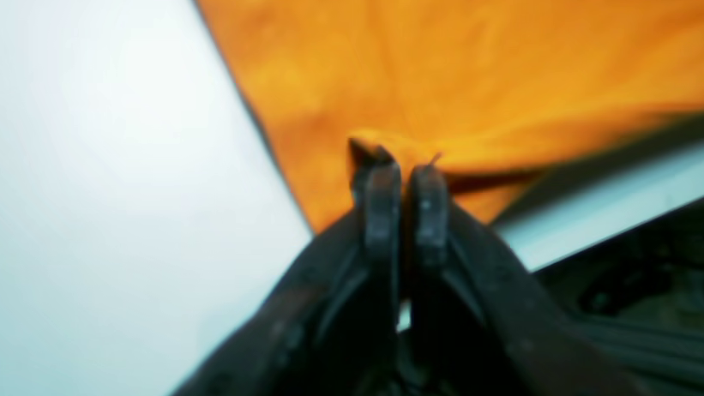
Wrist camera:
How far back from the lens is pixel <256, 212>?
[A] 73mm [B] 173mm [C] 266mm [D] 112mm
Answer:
B
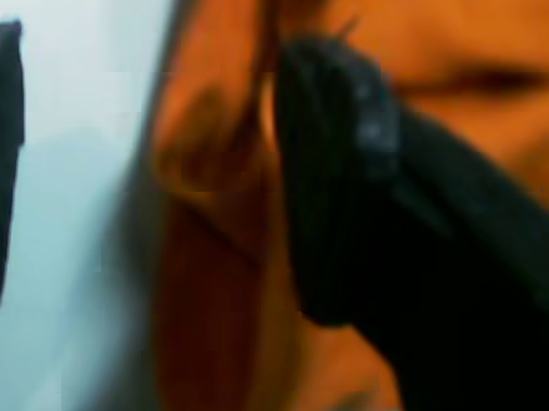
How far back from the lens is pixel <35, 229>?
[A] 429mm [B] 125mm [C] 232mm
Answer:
B
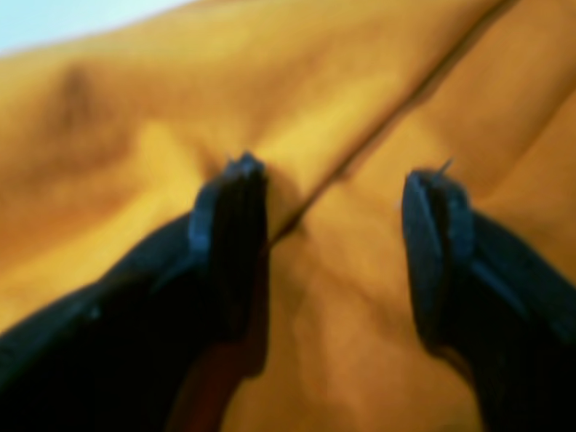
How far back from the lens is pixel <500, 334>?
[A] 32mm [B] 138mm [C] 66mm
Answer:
C
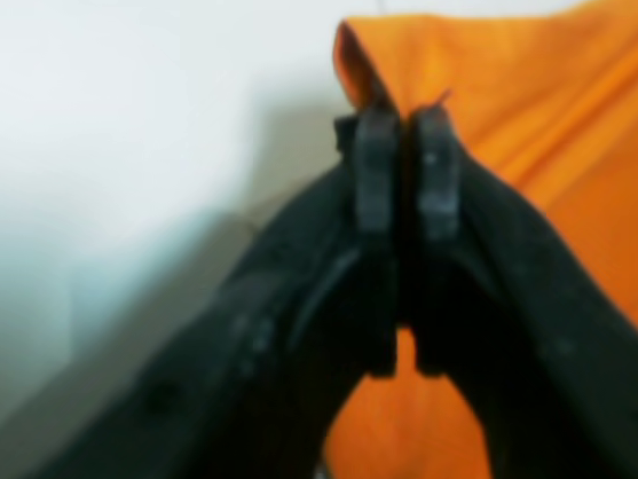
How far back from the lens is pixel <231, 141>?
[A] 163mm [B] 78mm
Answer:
A
